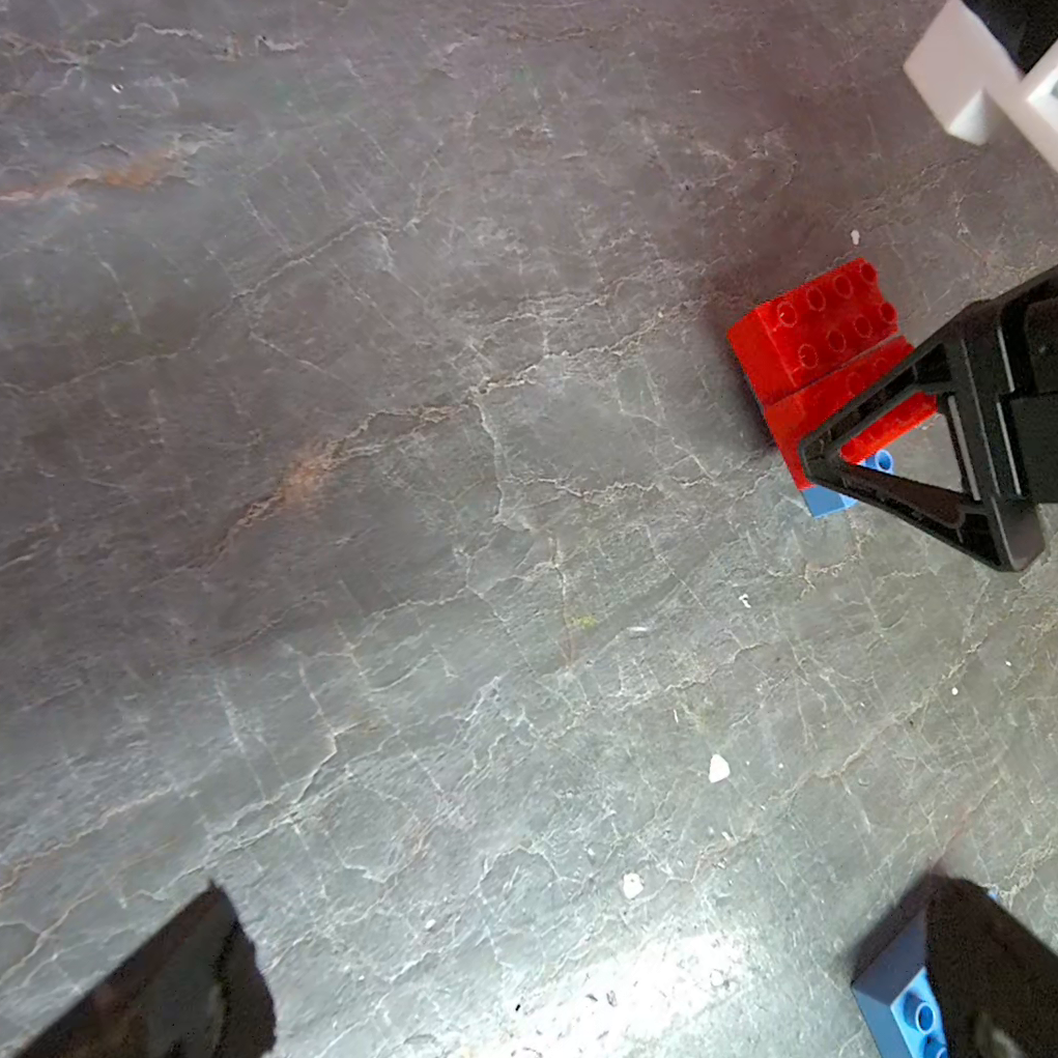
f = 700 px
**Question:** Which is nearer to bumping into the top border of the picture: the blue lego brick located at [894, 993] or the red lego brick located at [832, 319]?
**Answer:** the red lego brick

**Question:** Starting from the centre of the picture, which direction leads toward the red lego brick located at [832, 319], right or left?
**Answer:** right

